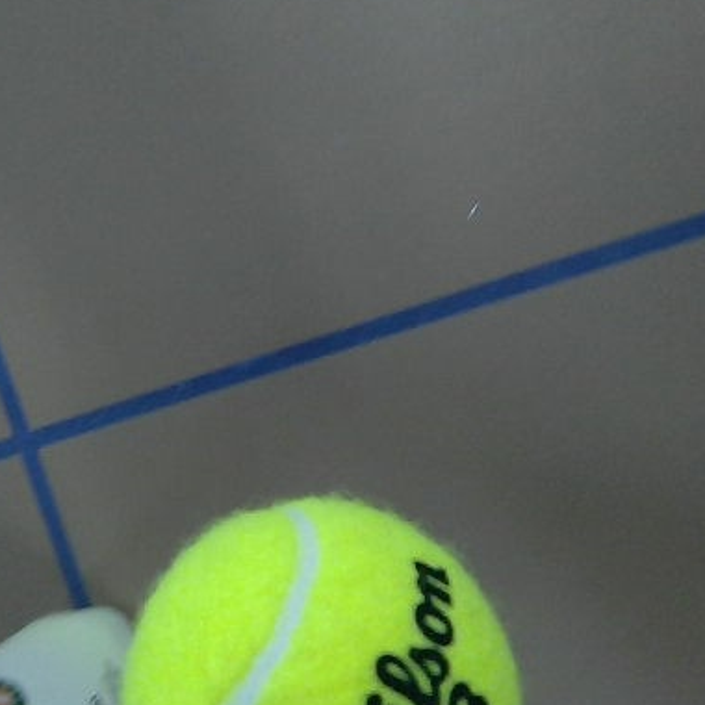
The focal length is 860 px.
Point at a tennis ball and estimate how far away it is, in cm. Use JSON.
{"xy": [321, 655], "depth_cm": 11.5}
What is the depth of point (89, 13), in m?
0.417
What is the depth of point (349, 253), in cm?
39.4
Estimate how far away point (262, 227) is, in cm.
40.2
